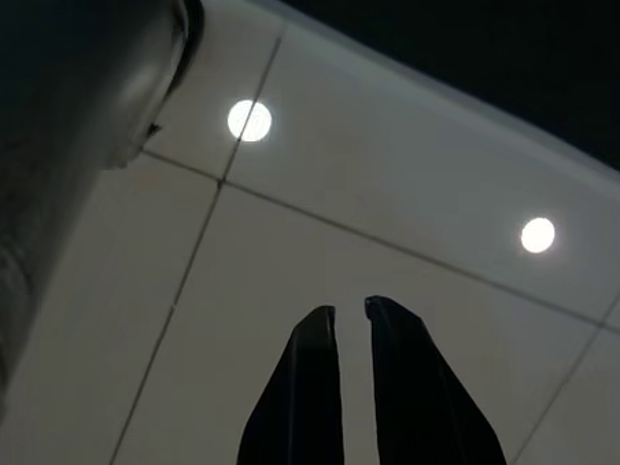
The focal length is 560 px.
Give the 3D distance separating the spot at pixel (115,414) and the spot at pixel (457,270).

About 44.7 centimetres.

Checking: how far is the spot at pixel (486,276) from my camera right now?

About 66.2 centimetres.

Is the spot at pixel (115,414) or the spot at pixel (323,61) the nearer one?

The spot at pixel (323,61).

Length of the straight line joining the spot at pixel (154,328) and the spot at pixel (486,276)?

About 39.3 centimetres.

How far is the spot at pixel (384,56) away from the spot at pixel (126,432)?

About 53.4 centimetres.

How far does the spot at pixel (457,270) lie from the point of view of this shot?

About 65.8 centimetres.

Which of these is closer to the viewer: the spot at pixel (384,56) or the spot at pixel (126,432)?

The spot at pixel (384,56).

Estimate how far from the lens the spot at pixel (154,328) is.

About 64.1 centimetres.

